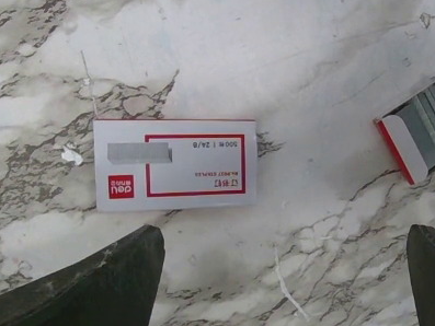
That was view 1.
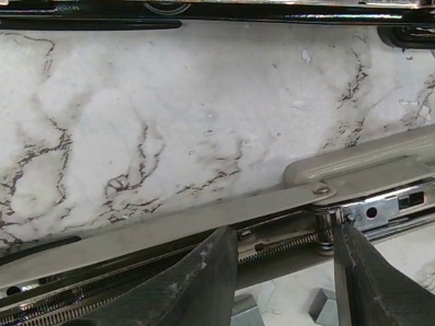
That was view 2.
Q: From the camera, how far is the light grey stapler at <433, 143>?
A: 16.9 centimeters
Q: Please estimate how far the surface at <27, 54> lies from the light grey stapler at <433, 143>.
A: 13.9 centimeters
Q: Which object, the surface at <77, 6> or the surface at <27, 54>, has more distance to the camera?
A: The surface at <27, 54>
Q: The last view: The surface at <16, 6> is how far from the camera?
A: 12.5 centimeters
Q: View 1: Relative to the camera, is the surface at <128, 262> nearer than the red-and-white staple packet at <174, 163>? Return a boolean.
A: True
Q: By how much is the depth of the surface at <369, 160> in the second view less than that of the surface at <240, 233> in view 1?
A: 6.0 centimeters
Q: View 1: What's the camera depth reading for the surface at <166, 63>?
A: 22.1 centimeters
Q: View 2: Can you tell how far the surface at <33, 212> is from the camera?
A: 16.4 centimeters
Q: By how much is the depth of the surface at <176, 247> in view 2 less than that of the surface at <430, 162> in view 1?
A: 8.1 centimeters
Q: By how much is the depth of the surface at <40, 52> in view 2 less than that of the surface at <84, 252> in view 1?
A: 6.9 centimeters
